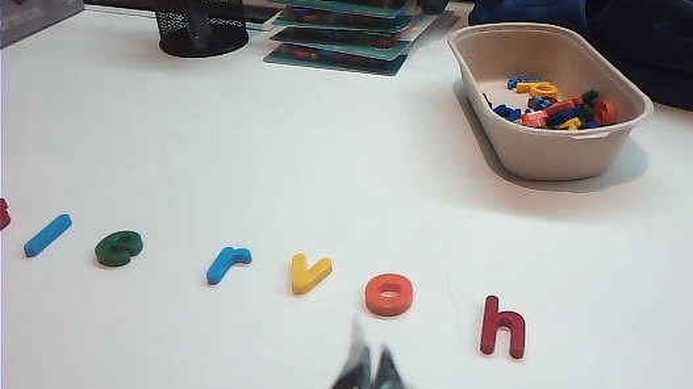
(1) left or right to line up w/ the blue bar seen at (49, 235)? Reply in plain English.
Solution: To center on the blue bar seen at (49, 235), the arm must translate left.
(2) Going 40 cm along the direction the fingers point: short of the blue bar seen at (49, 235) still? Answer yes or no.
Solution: no
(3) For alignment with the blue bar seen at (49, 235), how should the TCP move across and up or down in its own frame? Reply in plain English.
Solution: The alignment correction needed for the blue bar seen at (49, 235) in gripper coordinates is 20.8 cm to the left and 14.5 cm down.
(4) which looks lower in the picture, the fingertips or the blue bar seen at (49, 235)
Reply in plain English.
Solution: The fingertips are lower in the picture.
